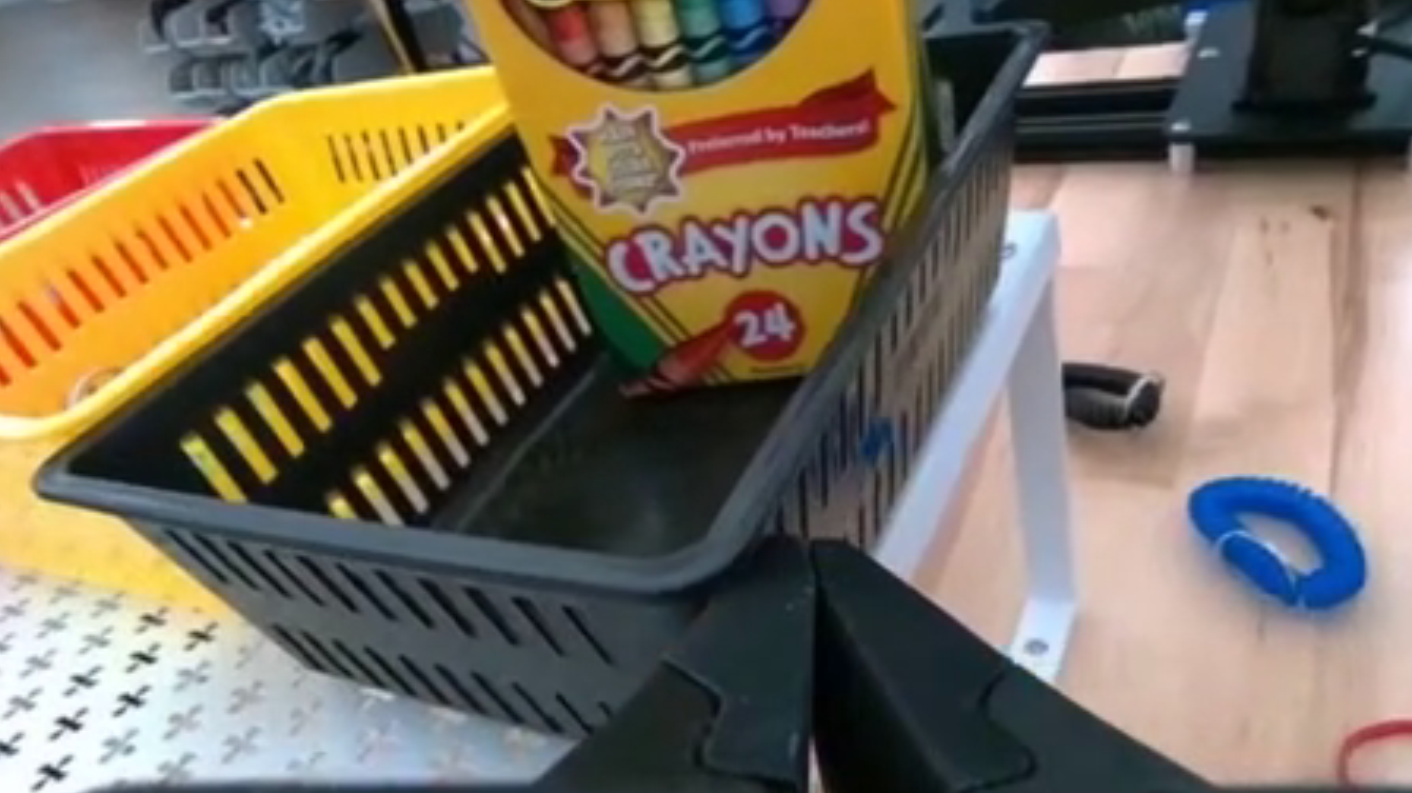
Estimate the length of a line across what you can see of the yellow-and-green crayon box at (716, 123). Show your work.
True size: about 7.3 cm
Edges: (541, 177), (921, 61)
Size in the image = sqrt((921 - 541)^2 + (177 - 61)^2) = 397 px
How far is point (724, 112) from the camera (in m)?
0.178
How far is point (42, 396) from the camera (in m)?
0.243
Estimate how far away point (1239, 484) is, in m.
0.338
